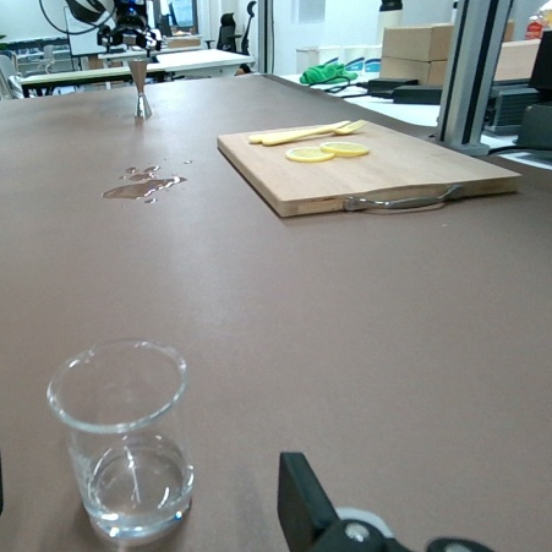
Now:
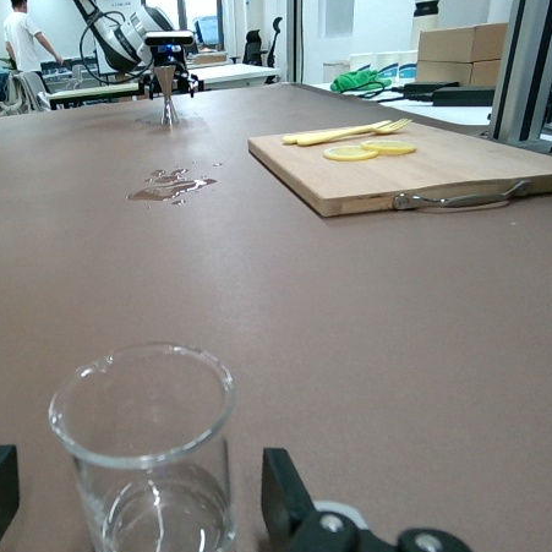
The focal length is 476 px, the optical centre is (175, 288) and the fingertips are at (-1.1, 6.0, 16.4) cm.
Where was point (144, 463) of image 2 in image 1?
[120, 429]
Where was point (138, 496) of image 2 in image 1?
[117, 459]
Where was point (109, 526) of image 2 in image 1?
[94, 479]
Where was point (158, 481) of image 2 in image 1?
[132, 448]
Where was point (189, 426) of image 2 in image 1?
[154, 402]
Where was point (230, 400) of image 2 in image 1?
[185, 383]
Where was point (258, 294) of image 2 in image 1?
[220, 291]
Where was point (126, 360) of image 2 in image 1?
[105, 353]
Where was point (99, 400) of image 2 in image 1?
[85, 385]
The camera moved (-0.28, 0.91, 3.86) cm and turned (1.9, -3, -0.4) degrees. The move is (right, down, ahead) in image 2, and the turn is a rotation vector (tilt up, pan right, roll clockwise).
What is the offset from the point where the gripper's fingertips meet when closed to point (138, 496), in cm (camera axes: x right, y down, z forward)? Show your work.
Same point in image 1: (117, 459)
Lens distortion: small
Corrected for the turn = (117, 459) rotated by (-1.9, 3, 0.4) degrees = (140, 476)
Shift in y = 476 − 496 = -20 px
Pixels from centre = 476 − 288 = 188 px
Depth = (focal length × move down − pixels from centre × move ahead) / shift = (476 × 0.91 − 188 × 3.86) / (-20) = (433.16 − 725.68) / (-20) = -292.52 / (-20) = 14.6 cm
Right of the camera = (x − centre x) × depth / focal length = (138 − 175) × 14.6 / 476 = -1.1 cm
Down from the camera = (y − centre y) × depth / focal length = (496 − 288) × 14.6 / 476 = 6.4 cm
From the fingertips = (right, down, depth) − fingertips = (-1.1, 6.4, 14.6) − (-1.1, 6.0, 16.4) = (0.0, 0.4, -1.8) cm
Between the fingers? yes
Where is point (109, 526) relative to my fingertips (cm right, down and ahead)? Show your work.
Same point in image 1: (94, 479)
Lens distortion: small, but there's too little parallax to triangulate reliably
Estimated depth ≈ 14.9 cm
Right of the camera = (x − centre x) × depth / focal length = (109 − 175) × 14.9 / 476 = -2.1 cm
Down from the camera = (y − centre y) × depth / focal length = (526 − 288) × 14.9 / 476 = 7.5 cm
From the fingertips = (right, down, depth) − fingertips = (-2.1, 7.5, 14.9) − (-1.1, 6.0, 16.4) = (-1.0, 1.5, -1.5) cm
Between the fingers? maybe
